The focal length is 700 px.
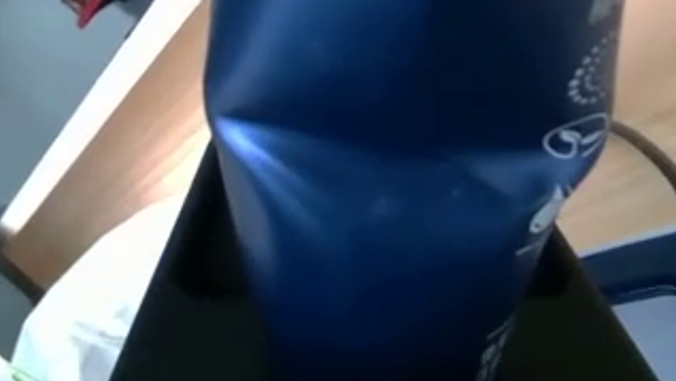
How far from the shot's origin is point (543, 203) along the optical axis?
59mm

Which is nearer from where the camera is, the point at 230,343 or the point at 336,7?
the point at 336,7

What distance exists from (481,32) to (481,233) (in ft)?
0.057

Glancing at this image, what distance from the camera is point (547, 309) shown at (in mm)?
82

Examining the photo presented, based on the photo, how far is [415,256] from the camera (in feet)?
0.196

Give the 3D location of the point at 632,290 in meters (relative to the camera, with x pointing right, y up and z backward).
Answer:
(0.058, -0.020, -0.146)

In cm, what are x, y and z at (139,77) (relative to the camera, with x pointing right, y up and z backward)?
(-12.0, 6.7, -41.0)

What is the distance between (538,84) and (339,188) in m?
0.017

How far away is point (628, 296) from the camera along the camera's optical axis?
146 mm

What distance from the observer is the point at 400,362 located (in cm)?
6.8

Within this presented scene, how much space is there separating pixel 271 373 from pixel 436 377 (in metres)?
0.016

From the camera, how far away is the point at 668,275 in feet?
0.459

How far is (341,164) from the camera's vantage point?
0.182 feet

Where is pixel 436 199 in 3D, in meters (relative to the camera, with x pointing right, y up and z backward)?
(0.008, -0.001, -0.057)

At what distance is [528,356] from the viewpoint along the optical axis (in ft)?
0.254

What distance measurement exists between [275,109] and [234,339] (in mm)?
32

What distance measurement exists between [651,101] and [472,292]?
253 mm

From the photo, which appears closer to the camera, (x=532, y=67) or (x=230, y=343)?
(x=532, y=67)

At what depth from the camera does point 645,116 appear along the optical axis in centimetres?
28.4
